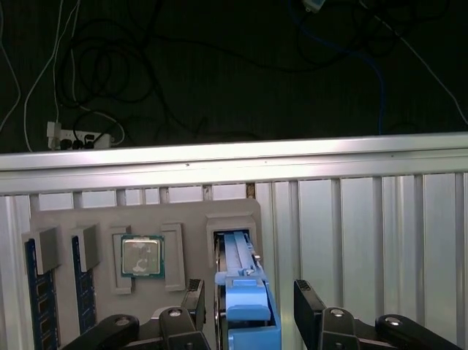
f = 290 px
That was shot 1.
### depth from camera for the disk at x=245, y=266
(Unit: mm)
That's 154 millimetres.

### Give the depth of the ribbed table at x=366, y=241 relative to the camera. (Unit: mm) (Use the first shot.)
274 millimetres or so.

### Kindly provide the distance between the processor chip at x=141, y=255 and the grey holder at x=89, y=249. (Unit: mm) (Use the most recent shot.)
It's about 43 millimetres.

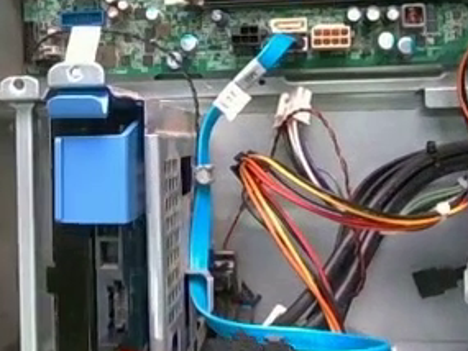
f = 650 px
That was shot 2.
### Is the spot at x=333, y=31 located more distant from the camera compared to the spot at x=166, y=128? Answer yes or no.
Yes.

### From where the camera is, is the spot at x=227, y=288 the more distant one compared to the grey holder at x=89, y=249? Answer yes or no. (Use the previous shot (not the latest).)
No.

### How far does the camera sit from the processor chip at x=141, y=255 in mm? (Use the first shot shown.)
Around 247 millimetres.

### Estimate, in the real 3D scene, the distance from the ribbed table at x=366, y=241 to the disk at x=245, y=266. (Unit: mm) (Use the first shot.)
Somewhere around 170 millimetres.

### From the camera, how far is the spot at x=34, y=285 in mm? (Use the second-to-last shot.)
The camera is 235 millimetres from the spot at x=34, y=285.

